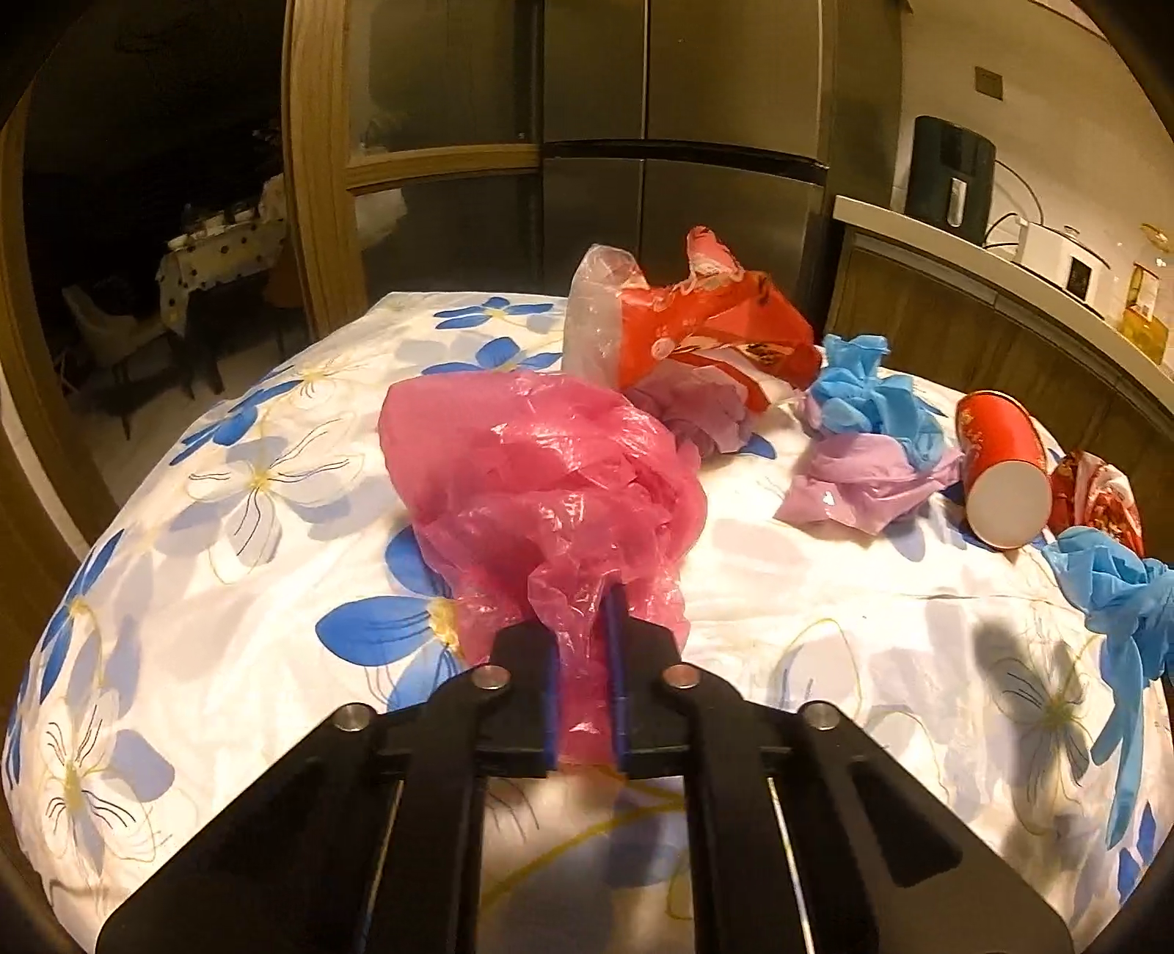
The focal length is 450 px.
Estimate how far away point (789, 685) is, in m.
0.126
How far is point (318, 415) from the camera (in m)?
0.231
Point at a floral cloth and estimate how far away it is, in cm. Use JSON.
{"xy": [258, 591], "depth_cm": 13.7}
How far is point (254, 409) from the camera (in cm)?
23.7
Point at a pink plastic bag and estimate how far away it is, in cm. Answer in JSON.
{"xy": [540, 492], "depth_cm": 10.4}
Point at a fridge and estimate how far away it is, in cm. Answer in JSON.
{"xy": [682, 114], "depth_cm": 63.2}
